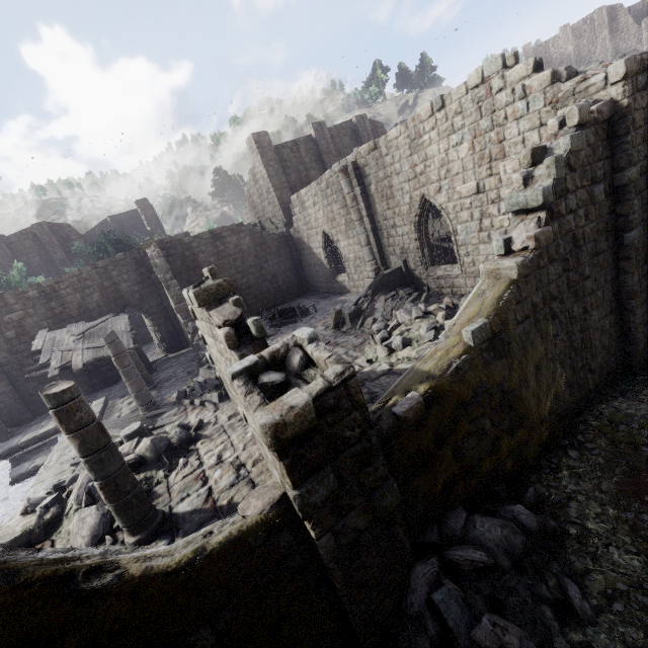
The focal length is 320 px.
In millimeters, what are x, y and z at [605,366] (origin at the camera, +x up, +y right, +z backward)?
(-1112, 7466, -8578)

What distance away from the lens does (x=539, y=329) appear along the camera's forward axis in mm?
6938

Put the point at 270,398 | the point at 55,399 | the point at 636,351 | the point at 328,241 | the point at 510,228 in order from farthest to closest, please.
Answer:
the point at 328,241, the point at 636,351, the point at 510,228, the point at 55,399, the point at 270,398

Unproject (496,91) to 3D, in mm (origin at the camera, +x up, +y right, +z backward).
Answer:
(6572, 4883, -9164)

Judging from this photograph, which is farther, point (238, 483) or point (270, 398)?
point (238, 483)

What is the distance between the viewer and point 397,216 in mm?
14398

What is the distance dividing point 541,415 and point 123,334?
1714 centimetres

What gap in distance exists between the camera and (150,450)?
8461 millimetres

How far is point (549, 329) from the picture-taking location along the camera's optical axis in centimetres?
705

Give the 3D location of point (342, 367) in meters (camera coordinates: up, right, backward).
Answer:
(-0.56, 0.24, -4.22)

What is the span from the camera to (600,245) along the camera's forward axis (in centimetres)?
778

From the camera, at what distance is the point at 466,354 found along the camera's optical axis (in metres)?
5.94

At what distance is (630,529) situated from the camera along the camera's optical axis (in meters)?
5.47

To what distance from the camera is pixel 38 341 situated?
15.3 m

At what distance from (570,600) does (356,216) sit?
1471 cm

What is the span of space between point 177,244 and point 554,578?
2277cm

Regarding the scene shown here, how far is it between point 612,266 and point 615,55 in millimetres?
68281

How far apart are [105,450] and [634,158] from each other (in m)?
12.7

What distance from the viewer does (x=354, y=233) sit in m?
17.6

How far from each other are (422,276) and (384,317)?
10.2 feet

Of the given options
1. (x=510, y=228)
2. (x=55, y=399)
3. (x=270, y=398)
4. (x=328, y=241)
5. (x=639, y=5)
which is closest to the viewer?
(x=270, y=398)

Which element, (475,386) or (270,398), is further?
(475,386)

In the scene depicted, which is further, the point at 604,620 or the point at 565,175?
the point at 565,175
